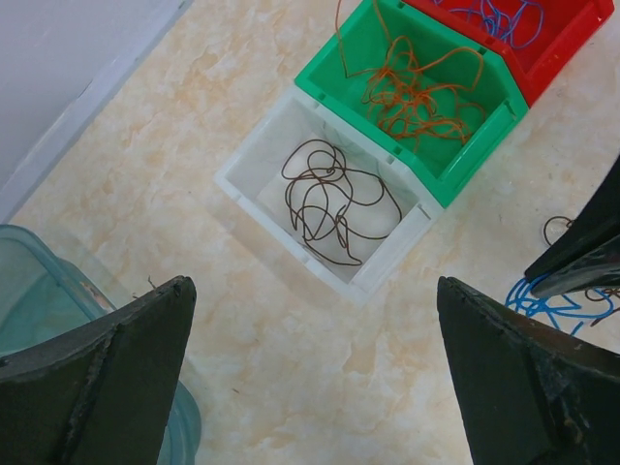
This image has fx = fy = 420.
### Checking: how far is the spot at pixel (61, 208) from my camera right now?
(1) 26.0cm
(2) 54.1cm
(2)

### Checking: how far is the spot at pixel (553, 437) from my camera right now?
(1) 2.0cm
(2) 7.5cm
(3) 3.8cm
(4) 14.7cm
(2)

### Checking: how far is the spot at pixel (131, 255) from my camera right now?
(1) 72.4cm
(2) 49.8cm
(2)

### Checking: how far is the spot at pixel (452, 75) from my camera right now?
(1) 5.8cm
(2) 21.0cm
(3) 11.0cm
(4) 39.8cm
(4)

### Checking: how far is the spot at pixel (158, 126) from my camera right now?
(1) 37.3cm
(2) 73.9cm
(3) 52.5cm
(3)

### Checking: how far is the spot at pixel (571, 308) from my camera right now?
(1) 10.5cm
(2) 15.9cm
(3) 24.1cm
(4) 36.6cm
(4)

